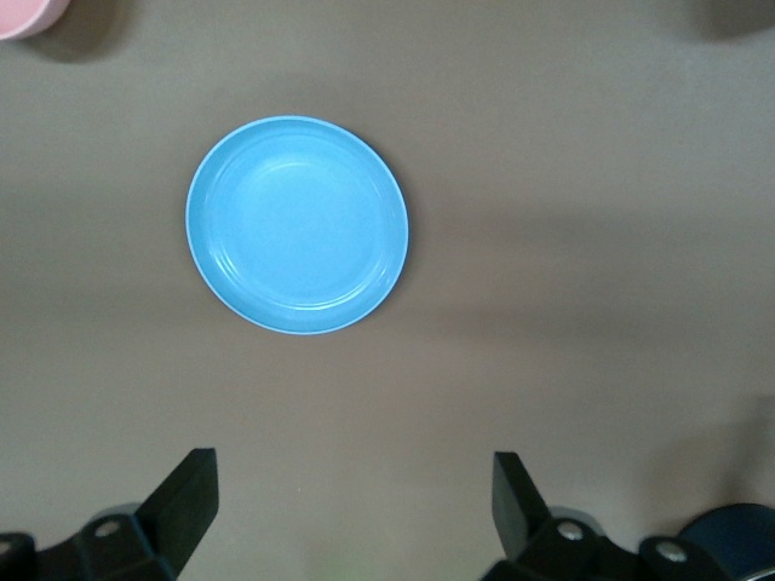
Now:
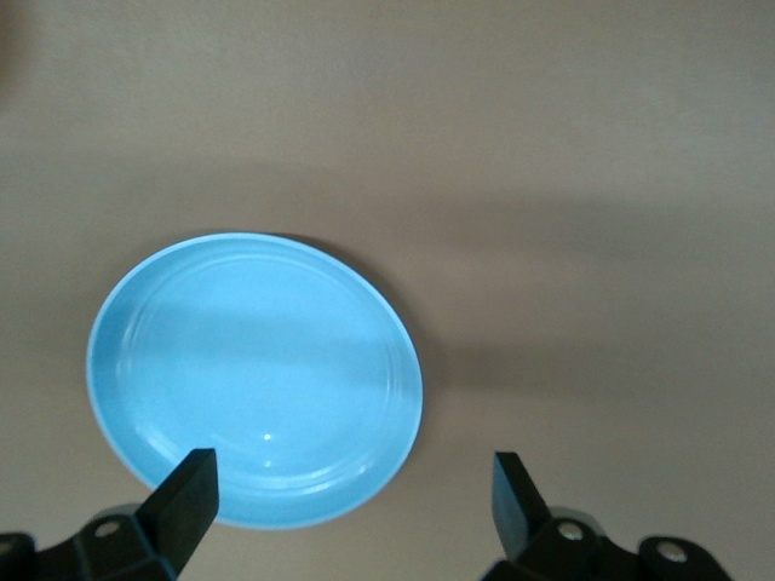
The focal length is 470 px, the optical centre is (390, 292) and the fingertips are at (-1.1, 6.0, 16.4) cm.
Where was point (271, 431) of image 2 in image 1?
[304, 269]
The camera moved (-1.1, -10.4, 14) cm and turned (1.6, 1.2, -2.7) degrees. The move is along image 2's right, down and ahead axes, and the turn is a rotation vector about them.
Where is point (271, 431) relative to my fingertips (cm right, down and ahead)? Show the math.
In image 1: (304, 269)
Lens distortion: small
Corrected for the turn = (304, 269) rotated by (-1.6, -1.2, 2.7) degrees = (295, 278)
Parallax in y = 278 − 431 = -153 px
Pixels from centre = 278 − 292 = -14 px
Depth = (focal length × move down − pixels from centre × move ahead) ÷ parallax = (470 × (-10.4) − (-14) × 14) ÷ (-153) = (-4888 − (-196)) ÷ (-153) = -4692 ÷ (-153) = 30.7 cm
Right of the camera = (x − centre x) × depth ÷ focal length = (271 − 390) × 30.7 ÷ 470 = -7.8 cm
Down from the camera = (y − centre y) × depth ÷ focal length = (431 − 292) × 30.7 ÷ 470 = 9.1 cm
Offset = (right, down, depth) − fingertips = (-7.8, 9.1, 30.7) − (-1.1, 6.0, 16.4) = (-6.7, 3.1, 14.3) cm
Between the fingers? no
